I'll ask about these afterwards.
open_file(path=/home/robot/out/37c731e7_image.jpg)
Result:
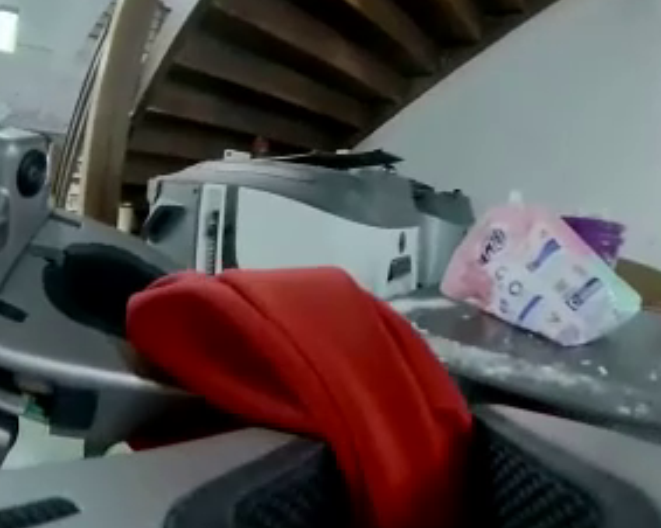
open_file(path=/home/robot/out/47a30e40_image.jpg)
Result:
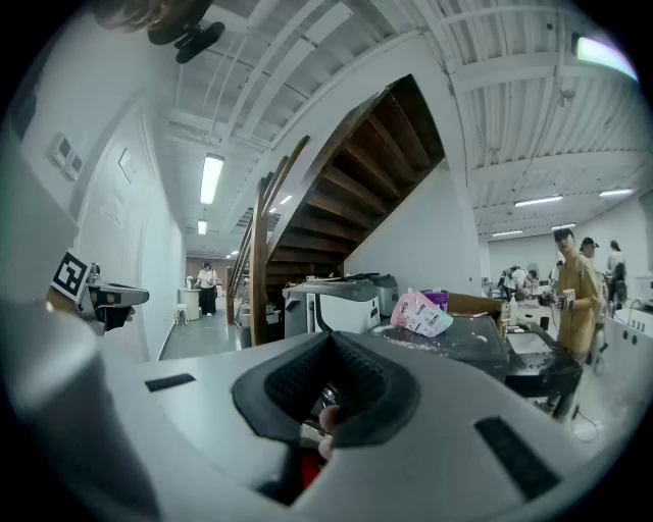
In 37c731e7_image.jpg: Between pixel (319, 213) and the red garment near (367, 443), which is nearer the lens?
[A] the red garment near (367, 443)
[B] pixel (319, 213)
A
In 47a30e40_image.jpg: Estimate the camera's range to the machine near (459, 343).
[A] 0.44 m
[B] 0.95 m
A
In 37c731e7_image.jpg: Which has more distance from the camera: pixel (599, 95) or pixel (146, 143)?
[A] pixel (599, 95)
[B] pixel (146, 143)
B
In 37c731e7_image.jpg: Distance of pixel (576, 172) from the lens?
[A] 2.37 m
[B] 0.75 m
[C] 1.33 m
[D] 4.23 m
C
